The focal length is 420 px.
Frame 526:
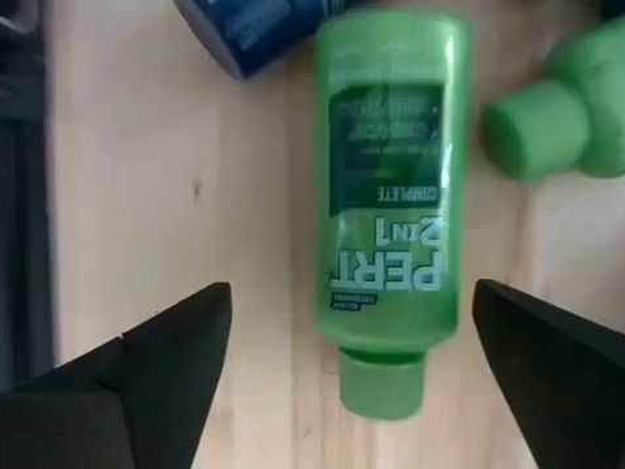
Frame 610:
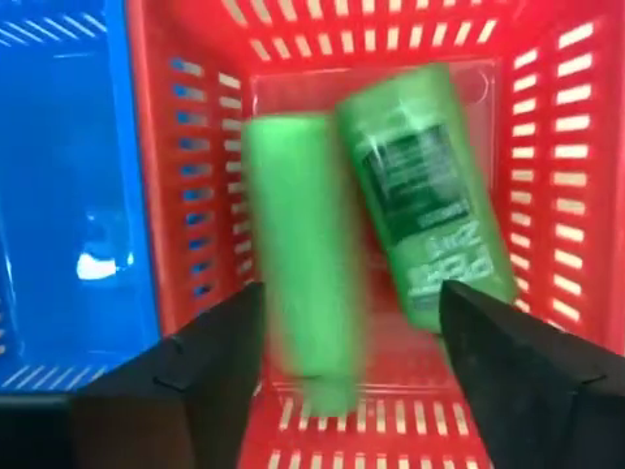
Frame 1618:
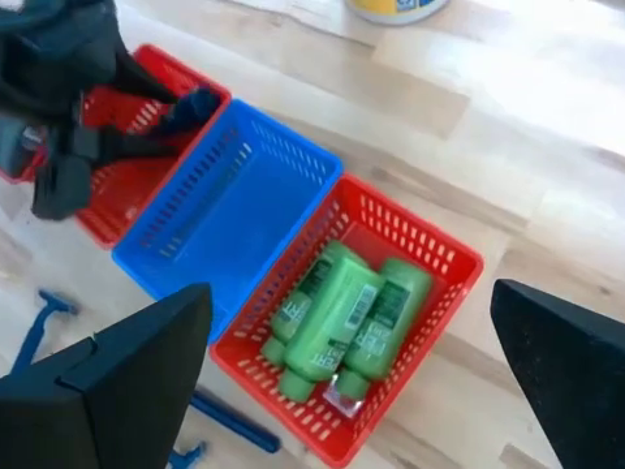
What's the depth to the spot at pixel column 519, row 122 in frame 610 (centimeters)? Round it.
13
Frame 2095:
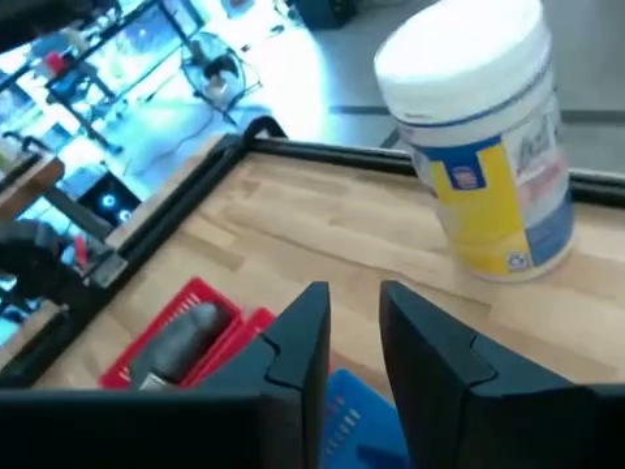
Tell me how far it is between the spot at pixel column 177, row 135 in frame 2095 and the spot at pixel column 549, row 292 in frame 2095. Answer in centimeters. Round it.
358
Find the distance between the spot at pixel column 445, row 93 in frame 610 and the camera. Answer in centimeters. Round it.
12
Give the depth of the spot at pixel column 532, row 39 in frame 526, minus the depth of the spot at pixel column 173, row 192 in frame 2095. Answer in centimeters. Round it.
-63
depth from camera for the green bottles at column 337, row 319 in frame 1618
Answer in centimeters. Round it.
27
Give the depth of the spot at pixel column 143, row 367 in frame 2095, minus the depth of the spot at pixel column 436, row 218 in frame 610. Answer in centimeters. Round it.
27
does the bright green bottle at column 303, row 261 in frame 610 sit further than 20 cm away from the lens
No
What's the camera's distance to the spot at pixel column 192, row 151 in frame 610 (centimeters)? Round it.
12
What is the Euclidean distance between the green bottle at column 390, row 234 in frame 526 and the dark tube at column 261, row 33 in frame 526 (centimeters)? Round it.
5
